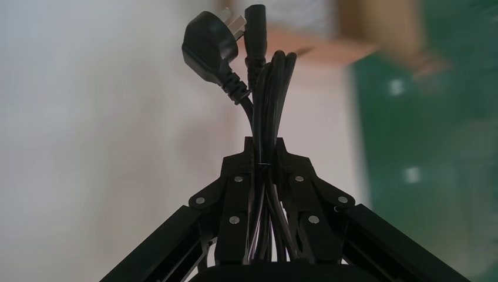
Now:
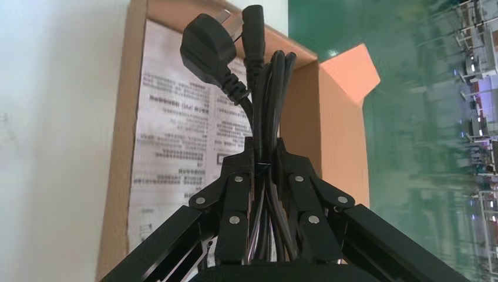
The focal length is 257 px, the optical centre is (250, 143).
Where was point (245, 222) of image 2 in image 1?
on the gripper
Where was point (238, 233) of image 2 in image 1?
on the gripper
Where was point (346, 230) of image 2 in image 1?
on the gripper
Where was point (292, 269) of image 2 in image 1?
on the gripper
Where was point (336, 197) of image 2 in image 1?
on the gripper
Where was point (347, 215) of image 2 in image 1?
on the gripper
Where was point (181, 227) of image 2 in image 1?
on the gripper
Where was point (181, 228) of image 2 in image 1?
on the gripper
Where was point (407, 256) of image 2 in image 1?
on the gripper
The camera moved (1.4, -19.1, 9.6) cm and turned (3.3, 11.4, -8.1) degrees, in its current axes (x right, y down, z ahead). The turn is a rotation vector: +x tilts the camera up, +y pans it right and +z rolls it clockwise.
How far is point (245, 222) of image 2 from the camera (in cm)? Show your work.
In image 1: it moves with the camera, so can't triangulate
Depth ≈ 8.3 cm
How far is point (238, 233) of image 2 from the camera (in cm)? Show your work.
In image 1: it moves with the camera, so can't triangulate
Depth ≈ 7.9 cm
